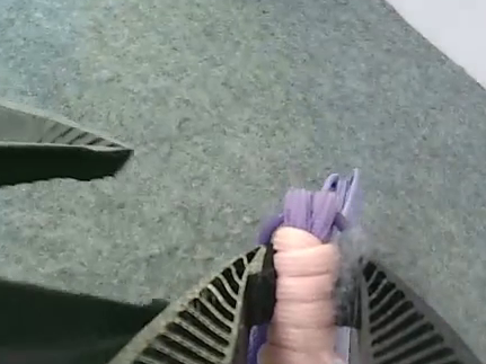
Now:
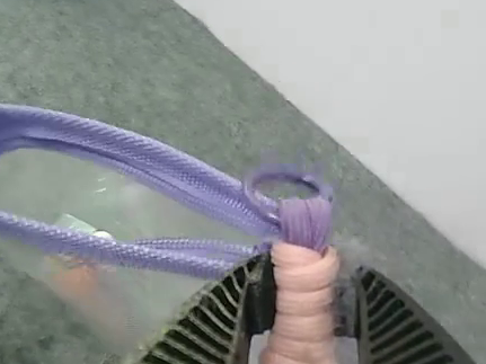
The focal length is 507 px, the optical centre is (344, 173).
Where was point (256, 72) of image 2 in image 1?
[443, 53]
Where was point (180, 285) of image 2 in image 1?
hidden
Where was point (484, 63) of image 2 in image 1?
out of view
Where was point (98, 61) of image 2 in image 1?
[296, 57]
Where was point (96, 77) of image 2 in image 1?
[294, 73]
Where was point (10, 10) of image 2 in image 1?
[223, 14]
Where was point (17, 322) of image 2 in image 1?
hidden
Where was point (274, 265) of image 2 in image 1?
on the gripper
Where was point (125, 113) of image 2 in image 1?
[320, 108]
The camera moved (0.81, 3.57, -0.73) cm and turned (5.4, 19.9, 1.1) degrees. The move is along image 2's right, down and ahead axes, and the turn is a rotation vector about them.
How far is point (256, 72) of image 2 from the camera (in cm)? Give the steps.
Same point in image 1: (443, 53)
Lens distortion: small
Without the rotation = (443, 53) rotated by (-5.4, -19.9, -1.1) degrees = (263, 103)
Disparity in y = 103 - 72 = 31 px
Pixels from centre = 103 - 173 = -70 px
Depth = (focal length * move down - pixels from centre * move ahead) / disparity = (507 * 3.57 - (-70) * (-0.73)) / 31 = (1809.99 - 51.1) / 31 = 1758.89 / 31 = 56.7 cm
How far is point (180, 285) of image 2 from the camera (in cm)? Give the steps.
Same point in image 1: hidden, so can't triangulate
Estimated depth ≈ 33.9 cm
